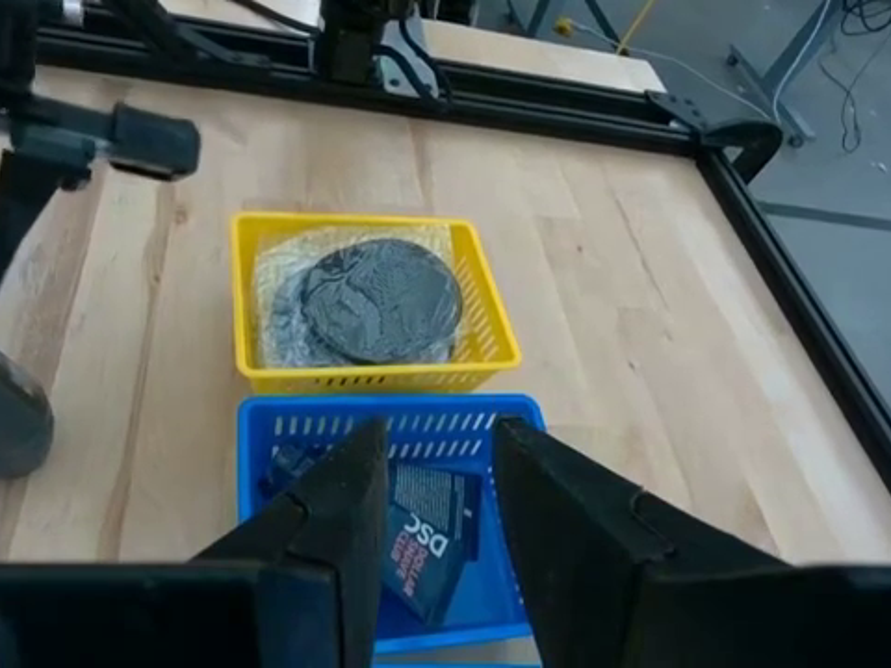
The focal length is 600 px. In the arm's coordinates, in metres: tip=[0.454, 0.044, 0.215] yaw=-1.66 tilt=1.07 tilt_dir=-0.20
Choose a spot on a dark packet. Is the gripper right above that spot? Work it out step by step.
Dark packet: at (418, 548)
Going straight down, the gripper lands: below the picture
Error right in the picture ≈ 0.041 m
Error up in the picture ≈ 0.047 m
Picture right, in the arm's axes = (cos(yaw), sin(yaw)) = (cos(-1.66), sin(-1.66)) = (-0.089, -0.996)
Picture up, in the arm's axes = (-sin(yaw), cos(yaw)) = (0.996, -0.089)
Move = error right × picture right + error up × picture up = 0.041 × (-0.089, -0.996) + 0.047 × (0.996, -0.089) = (0.043, -0.045) m
Goal = tip + move = (0.454, 0.044) + (0.043, -0.045) = (0.497, -0.001) m
Distance to move = √(0.043² + (-0.045)²) = 0.062 m
Lined up (within 0.02 m)? 0.062 ≥ 0.02, so no
